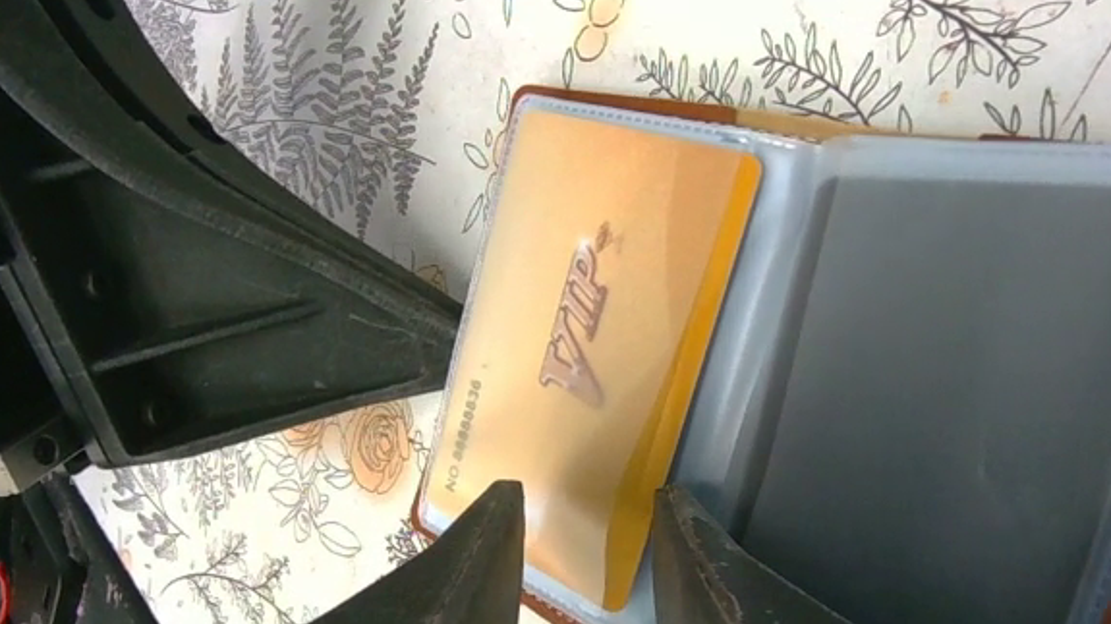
Operator: depth from camera for the yellow-orange credit card at pixel 625,203
[1] 2.8 inches
[2] 5.9 inches
Robot: [2] 5.9 inches
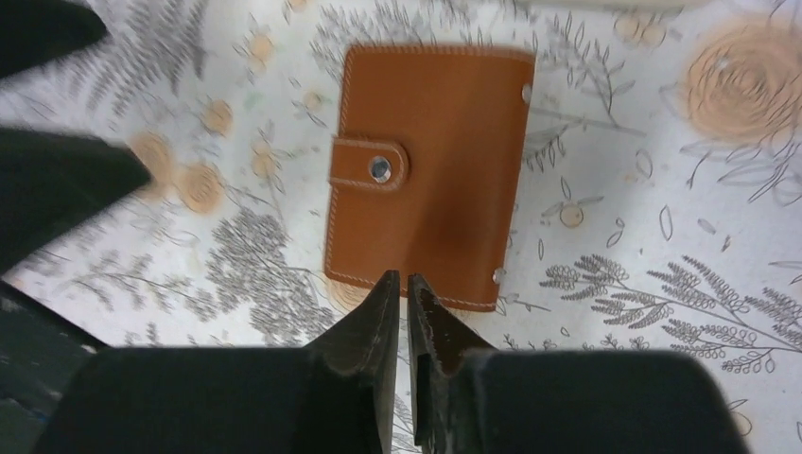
Operator: depth from camera for the brown leather card holder at pixel 427,147
[1] 11.3 inches
[2] 6.5 inches
Robot: [2] 6.5 inches
